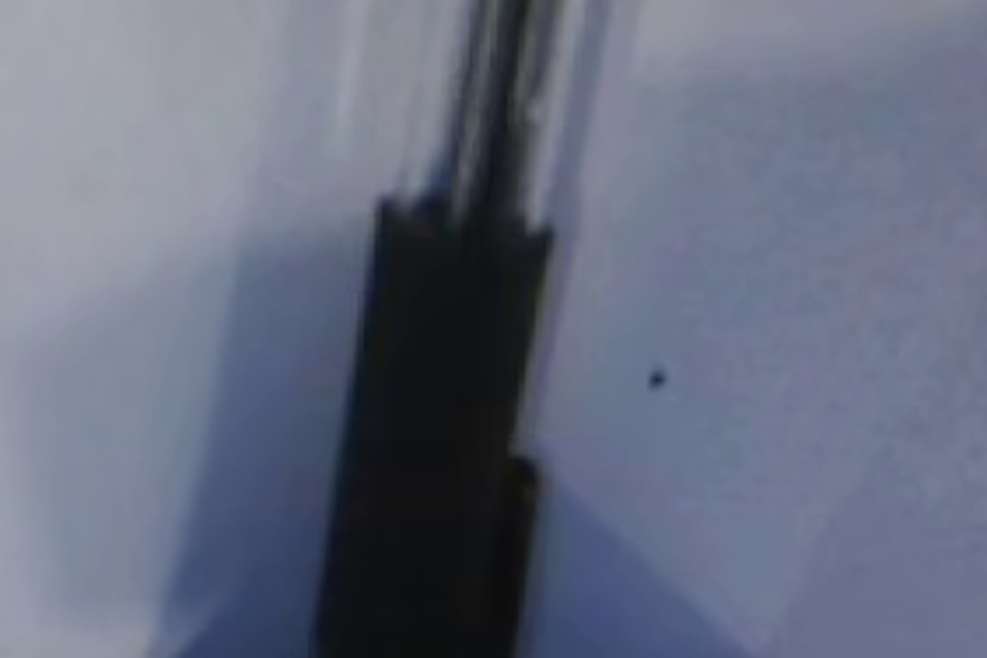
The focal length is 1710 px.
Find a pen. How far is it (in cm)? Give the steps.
Pixel: (463, 250)
Edges: (357, 361), (523, 387)
Size in the image = sqrt((523 - 357)^2 + (387 - 361)^2) = 168 px
Actual size ≈ 1.0 cm
Distance = focal length * actual size / size in the image = 1710 * 1.0 / 168 = 10.2 cm
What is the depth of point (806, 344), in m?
0.11
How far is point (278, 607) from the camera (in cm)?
11.4
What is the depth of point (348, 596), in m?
0.11
